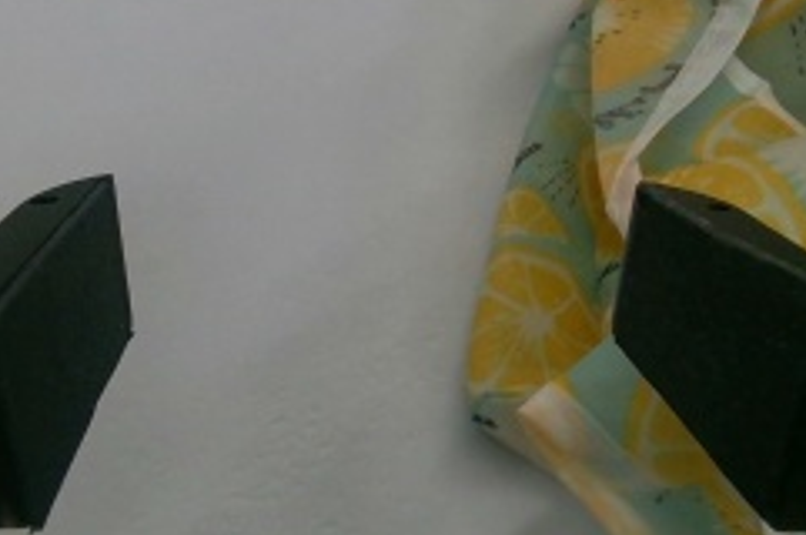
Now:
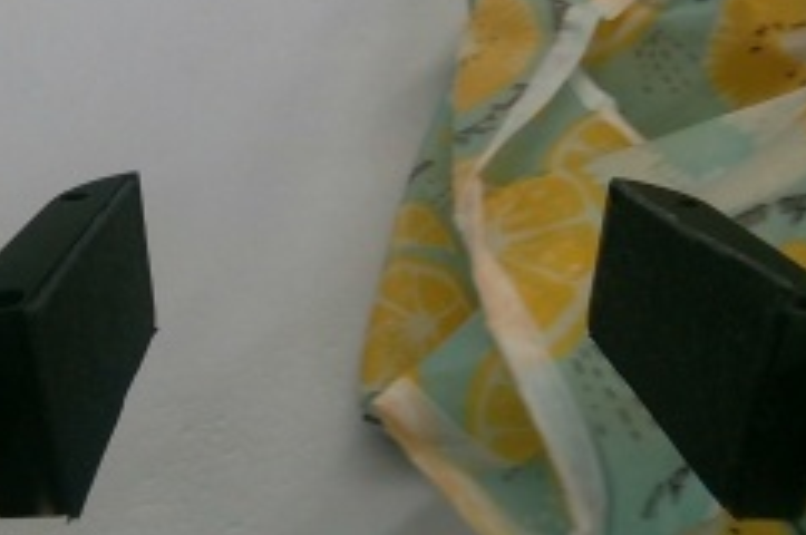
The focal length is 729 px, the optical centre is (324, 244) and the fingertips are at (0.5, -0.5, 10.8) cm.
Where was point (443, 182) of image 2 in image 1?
[556, 167]
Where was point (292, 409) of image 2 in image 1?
[391, 403]
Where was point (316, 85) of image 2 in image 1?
[412, 60]
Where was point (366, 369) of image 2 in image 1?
[473, 365]
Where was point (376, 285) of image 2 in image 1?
[482, 276]
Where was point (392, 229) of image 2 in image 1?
[499, 215]
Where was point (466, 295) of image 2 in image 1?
[581, 291]
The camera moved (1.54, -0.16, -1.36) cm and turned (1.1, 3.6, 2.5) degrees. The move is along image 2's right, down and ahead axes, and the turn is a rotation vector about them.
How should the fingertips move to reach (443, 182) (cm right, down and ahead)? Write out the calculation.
Match in image 1: (556, 167)
Lens distortion: small
Corrected for the turn = (556, 167) rotated by (-1.1, -3.6, -2.5) degrees = (503, 173)
Shift in x = 503 - 443 = 60 px
Pixels from centre = 503 - 324 = 179 px
Depth = (focal length · move right - pixels from centre · move ahead) / shift = (729 · 1.54 - 179 · (-1.36)) / 60 = (1122.66 - (-243.44)) / 60 = 1366.1 / 60 = 22.8 cm
Right of the camera = (x - centre x) · depth / focal length = (443 - 324) · 22.8 / 729 = 3.7 cm
Down from the camera = (y - centre y) · depth / focal length = (182 - 244) · 22.8 / 729 = -1.9 cm
From the fingertips = (right, down, depth) - fingertips = (3.7, -1.9, 22.8) - (0.5, -0.5, 10.8) = (3.2, -1.4, 12.0) cm
Between the fingers? no
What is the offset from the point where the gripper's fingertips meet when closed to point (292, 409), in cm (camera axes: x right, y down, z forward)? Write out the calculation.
Match in image 1: (391, 403)
Lens distortion: small
Corrected for the turn = (391, 403) rotated by (-1.1, -3.6, -2.5) degrees = (352, 415)
Shift in x = 352 - 292 = 60 px
Pixels from centre = 352 - 324 = 28 px
Depth = (focal length · move right - pixels from centre · move ahead) / shift = (729 · 1.54 - 28 · (-1.36)) / 60 = (1122.66 - (-38.08)) / 60 = 1160.74 / 60 = 19.3 cm
Right of the camera = (x - centre x) · depth / focal length = (292 - 324) · 19.3 / 729 = -0.8 cm
Down from the camera = (y - centre y) · depth / focal length = (409 - 244) · 19.3 / 729 = 4.4 cm
From the fingertips = (right, down, depth) - fingertips = (-0.8, 4.4, 19.3) - (0.5, -0.5, 10.8) = (-1.3, 4.9, 8.5) cm
Between the fingers? no
